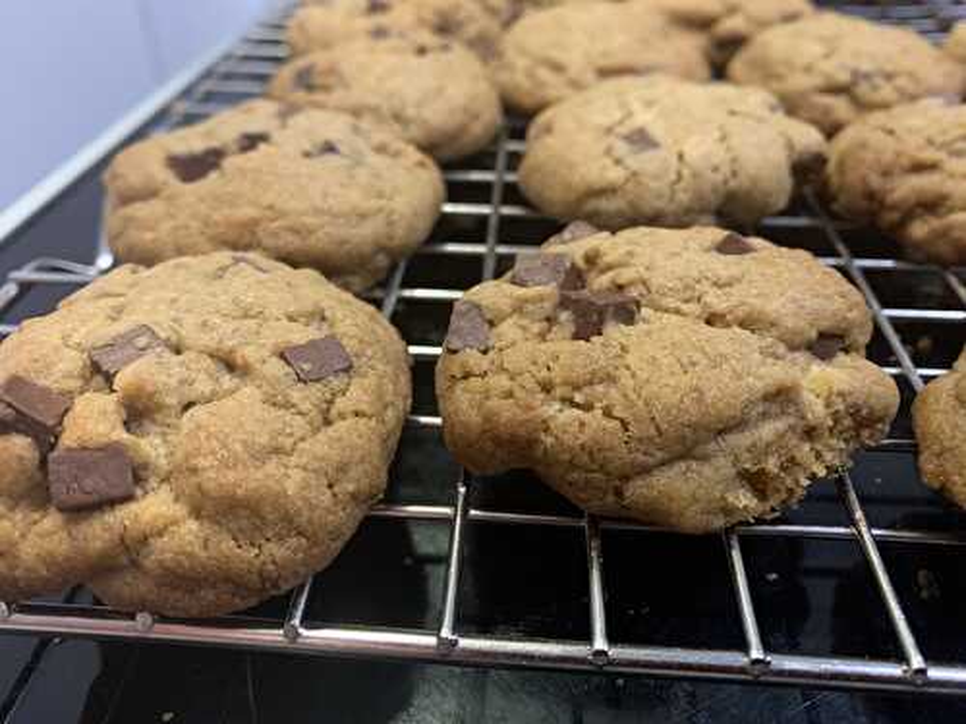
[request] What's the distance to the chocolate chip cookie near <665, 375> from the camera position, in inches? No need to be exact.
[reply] Roughly 8 in from the viewpoint.
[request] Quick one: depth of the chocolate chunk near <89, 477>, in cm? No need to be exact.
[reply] The camera is 19 cm from the chocolate chunk near <89, 477>.
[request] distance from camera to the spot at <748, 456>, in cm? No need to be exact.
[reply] The spot at <748, 456> sits about 20 cm away.
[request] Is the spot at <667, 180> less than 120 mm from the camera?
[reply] no
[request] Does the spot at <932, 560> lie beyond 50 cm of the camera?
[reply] no
